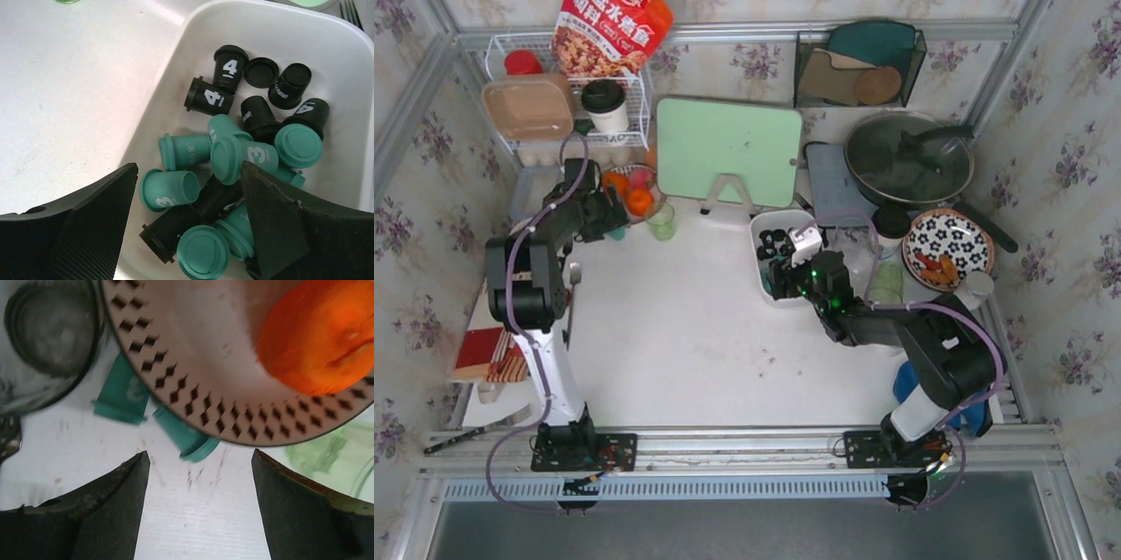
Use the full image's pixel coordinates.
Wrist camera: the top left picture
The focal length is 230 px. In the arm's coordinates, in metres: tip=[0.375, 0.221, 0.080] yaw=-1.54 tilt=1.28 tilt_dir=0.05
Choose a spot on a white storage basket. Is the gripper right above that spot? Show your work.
White storage basket: at (345, 64)
Where the gripper would land: (183, 177)
Error right in the picture ≈ 0.141 m
Error up in the picture ≈ 0.097 m
Picture right, in the arm's axes = (cos(yaw), sin(yaw)) = (cos(-1.54), sin(-1.54)) = (0.031, -1.000)
Picture up, in the arm's axes = (-sin(yaw), cos(yaw)) = (1.000, 0.031)
Move = error right · picture right + error up · picture up = 0.141 · (0.031, -1.000) + 0.097 · (1.000, 0.031) = (0.101, -0.138) m
Goal = tip + move = (0.375, 0.221) + (0.101, -0.138) = (0.476, 0.083) m
Distance to move = √(0.101² + (-0.138)²) = 0.171 m
Lined up (within 0.02 m)? 0.171 ≥ 0.02, so no
